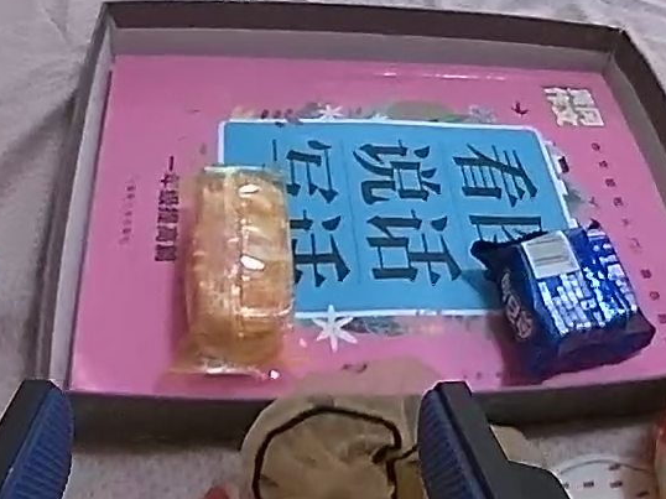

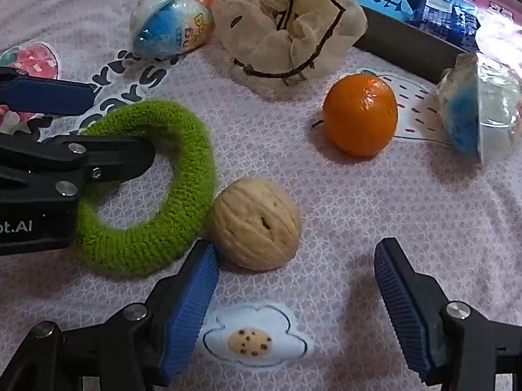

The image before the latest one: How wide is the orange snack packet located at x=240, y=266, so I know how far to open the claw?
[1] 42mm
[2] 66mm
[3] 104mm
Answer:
1
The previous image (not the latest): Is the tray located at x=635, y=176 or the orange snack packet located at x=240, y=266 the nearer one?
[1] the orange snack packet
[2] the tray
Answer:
1
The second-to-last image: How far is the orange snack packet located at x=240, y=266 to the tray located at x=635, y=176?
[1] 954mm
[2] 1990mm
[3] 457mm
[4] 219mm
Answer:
4
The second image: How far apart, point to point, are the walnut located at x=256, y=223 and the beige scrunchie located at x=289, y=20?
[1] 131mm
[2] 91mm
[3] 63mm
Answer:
1
